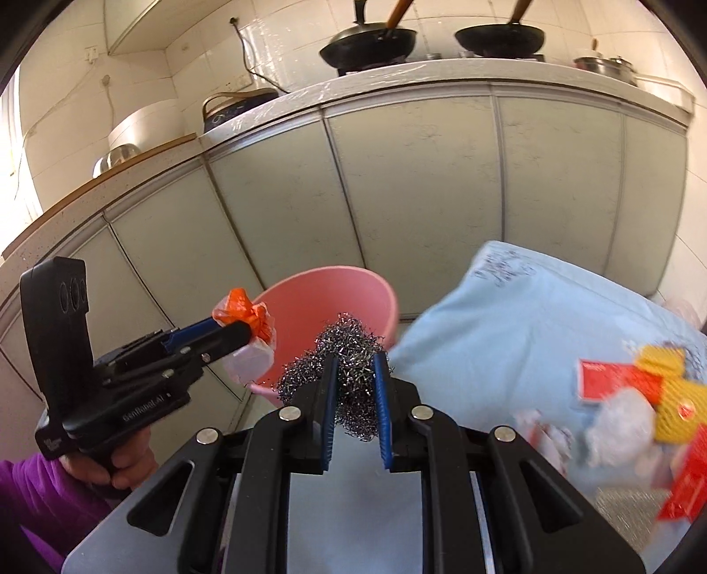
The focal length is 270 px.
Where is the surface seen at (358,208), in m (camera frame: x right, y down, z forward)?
(0.010, -0.212, 0.672)

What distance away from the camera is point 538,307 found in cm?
25.4

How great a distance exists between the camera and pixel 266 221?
2.450ft

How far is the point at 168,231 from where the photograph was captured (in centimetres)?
54.1

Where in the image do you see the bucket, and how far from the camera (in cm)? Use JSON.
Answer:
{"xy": [335, 300], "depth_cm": 42.7}

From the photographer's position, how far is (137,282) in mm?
454

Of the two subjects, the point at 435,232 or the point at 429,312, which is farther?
the point at 435,232

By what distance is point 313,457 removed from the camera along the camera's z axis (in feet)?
0.200

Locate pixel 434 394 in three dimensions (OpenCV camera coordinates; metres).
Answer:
(0.071, 0.091, 0.220)

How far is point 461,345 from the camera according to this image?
0.829 feet

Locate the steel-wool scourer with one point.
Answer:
(348, 375)

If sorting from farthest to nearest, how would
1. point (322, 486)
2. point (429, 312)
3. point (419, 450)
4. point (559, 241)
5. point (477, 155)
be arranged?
point (559, 241), point (477, 155), point (429, 312), point (322, 486), point (419, 450)

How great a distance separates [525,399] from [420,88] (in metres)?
0.589

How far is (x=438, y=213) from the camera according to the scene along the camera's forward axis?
63.6 centimetres

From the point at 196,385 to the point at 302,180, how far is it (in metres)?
0.602

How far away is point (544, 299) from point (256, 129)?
70.0 cm

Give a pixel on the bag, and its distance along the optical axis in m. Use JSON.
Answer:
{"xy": [259, 312], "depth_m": 0.191}

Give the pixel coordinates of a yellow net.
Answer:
(671, 397)

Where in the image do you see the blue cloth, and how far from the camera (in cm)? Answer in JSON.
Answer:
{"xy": [507, 318], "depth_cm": 25.8}

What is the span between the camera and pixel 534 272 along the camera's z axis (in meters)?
0.279

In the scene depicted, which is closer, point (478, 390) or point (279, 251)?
point (478, 390)

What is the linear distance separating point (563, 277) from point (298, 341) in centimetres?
40.8
